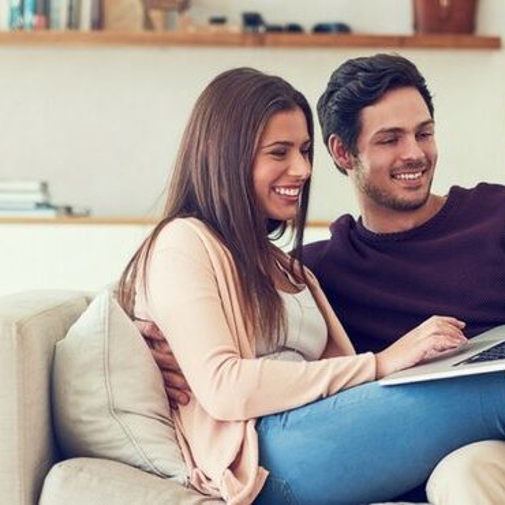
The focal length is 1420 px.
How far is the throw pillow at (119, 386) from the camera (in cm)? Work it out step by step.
Edges: (110, 289), (163, 478)
True size ≈ 31.7 cm
Size in pixels = √((163 - 110)² + (478 - 289)²) = 196 px
Depth = focal length × true size / size in pixels = 1420 × 31.7 / 196 = 229.7 cm
